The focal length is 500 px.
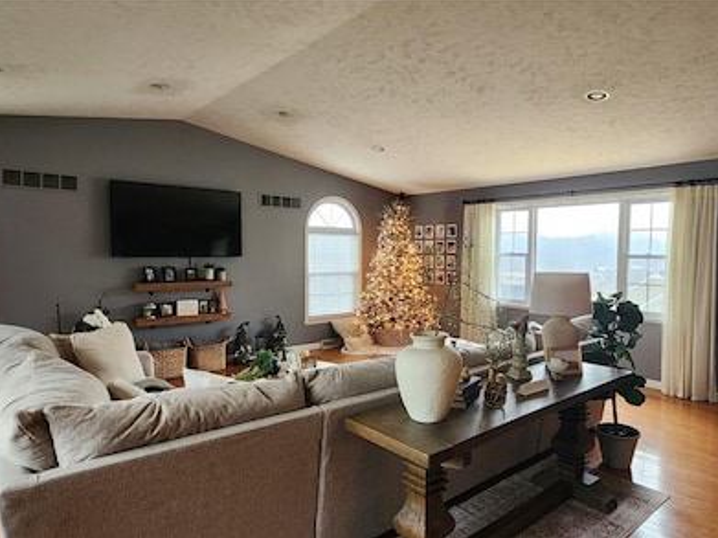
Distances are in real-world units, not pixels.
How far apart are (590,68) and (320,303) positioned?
485cm

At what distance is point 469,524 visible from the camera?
7.98 feet

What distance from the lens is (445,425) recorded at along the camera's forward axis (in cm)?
185

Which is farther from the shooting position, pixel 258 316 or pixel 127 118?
pixel 258 316

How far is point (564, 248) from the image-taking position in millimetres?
5516

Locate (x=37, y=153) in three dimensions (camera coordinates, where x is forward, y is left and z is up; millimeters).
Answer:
(5075, 2932, 1077)

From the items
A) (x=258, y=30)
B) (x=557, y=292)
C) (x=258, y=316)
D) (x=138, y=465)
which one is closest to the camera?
(x=138, y=465)

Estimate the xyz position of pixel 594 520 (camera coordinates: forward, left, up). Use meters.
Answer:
(2.39, -1.21, -1.29)

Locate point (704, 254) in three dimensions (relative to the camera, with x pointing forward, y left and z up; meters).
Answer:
(4.16, -3.18, 0.14)

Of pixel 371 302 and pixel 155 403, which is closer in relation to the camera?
pixel 155 403

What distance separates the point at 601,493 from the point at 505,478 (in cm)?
51

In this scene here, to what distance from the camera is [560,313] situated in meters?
2.54

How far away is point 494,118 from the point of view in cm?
412

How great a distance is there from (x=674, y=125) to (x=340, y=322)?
15.5ft

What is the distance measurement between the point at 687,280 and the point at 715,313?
14.7 inches

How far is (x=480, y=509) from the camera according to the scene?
8.36 ft

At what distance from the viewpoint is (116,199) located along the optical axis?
542 centimetres

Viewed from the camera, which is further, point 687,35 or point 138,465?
point 687,35

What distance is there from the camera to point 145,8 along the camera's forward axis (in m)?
2.72

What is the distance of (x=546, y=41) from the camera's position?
9.09 ft

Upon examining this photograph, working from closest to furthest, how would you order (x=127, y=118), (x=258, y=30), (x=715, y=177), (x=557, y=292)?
1. (x=557, y=292)
2. (x=258, y=30)
3. (x=715, y=177)
4. (x=127, y=118)

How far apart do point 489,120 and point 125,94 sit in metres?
3.03

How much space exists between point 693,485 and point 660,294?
7.96 ft
